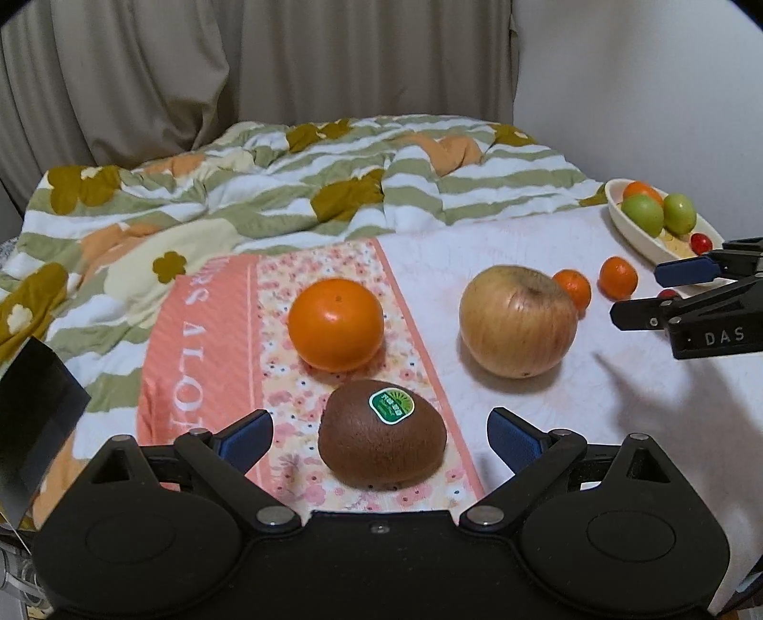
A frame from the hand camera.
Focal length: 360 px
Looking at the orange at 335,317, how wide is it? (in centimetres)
About 5.7 centimetres.

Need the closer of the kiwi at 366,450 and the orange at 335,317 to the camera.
The kiwi.

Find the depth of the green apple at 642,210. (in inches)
About 11.3 inches.

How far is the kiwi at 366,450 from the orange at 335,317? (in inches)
About 3.0 inches.

